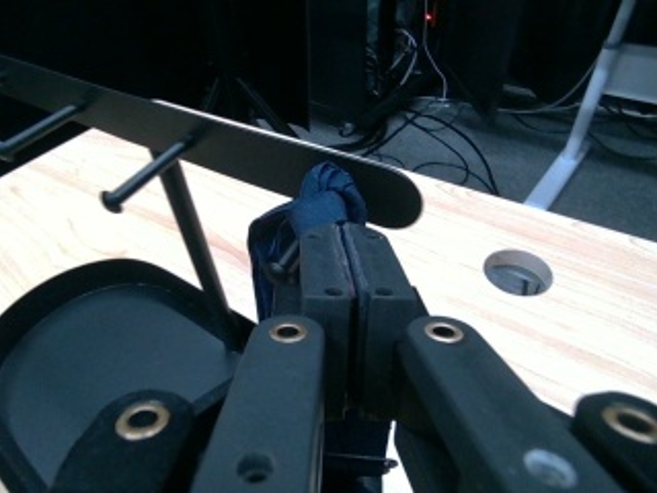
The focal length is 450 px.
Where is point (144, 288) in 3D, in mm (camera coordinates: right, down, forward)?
(-150, 34, 355)

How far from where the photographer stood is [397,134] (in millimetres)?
1695

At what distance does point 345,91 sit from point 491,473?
153.9cm

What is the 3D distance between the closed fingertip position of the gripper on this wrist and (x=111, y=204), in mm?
84

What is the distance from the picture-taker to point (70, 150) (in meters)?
0.54

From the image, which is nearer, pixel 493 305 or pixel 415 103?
pixel 493 305

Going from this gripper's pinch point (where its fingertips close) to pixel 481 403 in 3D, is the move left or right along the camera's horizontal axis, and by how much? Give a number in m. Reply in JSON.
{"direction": "right", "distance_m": 0.017}

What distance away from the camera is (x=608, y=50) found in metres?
1.24

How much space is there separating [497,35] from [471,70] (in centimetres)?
21.0

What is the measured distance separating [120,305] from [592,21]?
5.544ft

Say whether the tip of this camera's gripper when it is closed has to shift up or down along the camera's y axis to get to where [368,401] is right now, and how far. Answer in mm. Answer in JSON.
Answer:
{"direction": "down", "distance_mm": 22}

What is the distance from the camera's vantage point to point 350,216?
0.13m

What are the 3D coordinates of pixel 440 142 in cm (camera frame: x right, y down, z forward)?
(40.3, -37.6, 164.0)

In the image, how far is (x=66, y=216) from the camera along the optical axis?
44.0 centimetres

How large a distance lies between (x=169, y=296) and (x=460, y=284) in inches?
8.89

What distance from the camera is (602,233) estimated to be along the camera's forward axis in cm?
37.6

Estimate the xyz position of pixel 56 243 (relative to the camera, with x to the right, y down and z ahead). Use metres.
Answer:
(-0.260, -0.003, 0.411)

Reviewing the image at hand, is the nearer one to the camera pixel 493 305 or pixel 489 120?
pixel 493 305

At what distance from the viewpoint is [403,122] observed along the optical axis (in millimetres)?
1754

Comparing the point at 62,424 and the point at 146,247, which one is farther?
the point at 146,247

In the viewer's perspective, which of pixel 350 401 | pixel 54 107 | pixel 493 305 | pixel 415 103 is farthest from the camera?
pixel 415 103

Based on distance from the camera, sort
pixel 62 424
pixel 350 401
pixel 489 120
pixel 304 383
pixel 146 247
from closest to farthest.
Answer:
pixel 304 383
pixel 350 401
pixel 62 424
pixel 146 247
pixel 489 120

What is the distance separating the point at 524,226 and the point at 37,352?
0.40 meters

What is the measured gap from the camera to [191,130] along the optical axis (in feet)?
0.54

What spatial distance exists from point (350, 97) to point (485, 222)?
47.52 inches

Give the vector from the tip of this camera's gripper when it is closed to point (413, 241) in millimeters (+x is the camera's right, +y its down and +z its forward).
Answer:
(69, -11, 270)

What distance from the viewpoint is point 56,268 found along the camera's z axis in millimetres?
386
